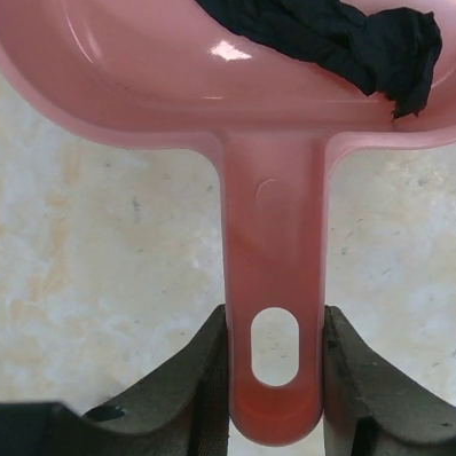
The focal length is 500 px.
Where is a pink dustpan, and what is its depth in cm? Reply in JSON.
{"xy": [118, 57], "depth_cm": 14.2}
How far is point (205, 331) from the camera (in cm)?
12.2
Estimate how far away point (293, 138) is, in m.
0.120
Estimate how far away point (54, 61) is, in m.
0.128
